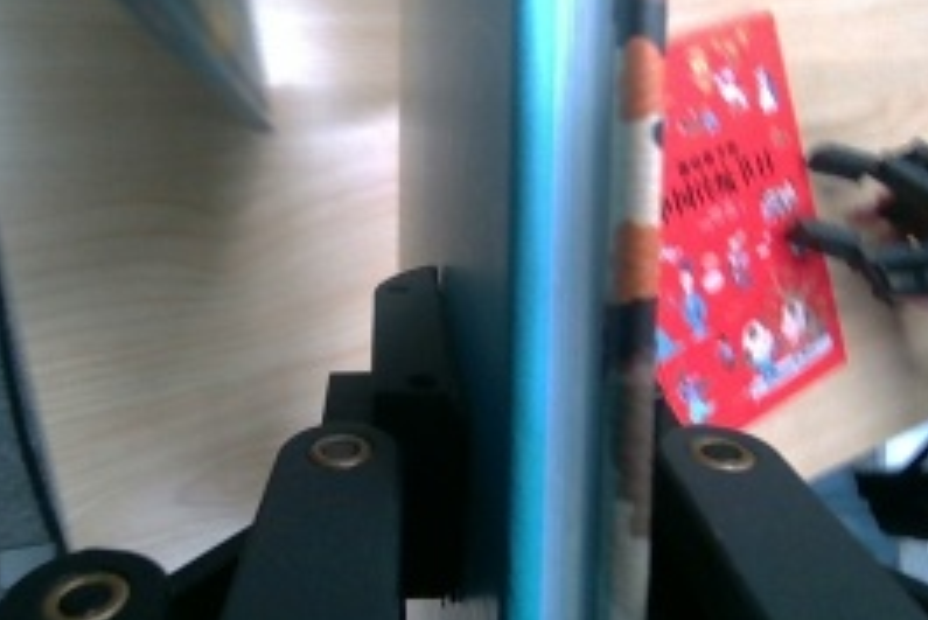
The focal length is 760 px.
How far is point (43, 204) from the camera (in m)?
0.309
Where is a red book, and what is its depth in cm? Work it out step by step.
Location: (747, 317)
Edge pixels: (751, 15), (751, 418)
Apparent size = 418 - 15 = 403 px
True size ≈ 25.9 cm
Distance = focal length × true size / apparent size = 760 × 25.9 / 403 = 48.8 cm
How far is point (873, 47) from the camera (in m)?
0.554
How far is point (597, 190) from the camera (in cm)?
6.0
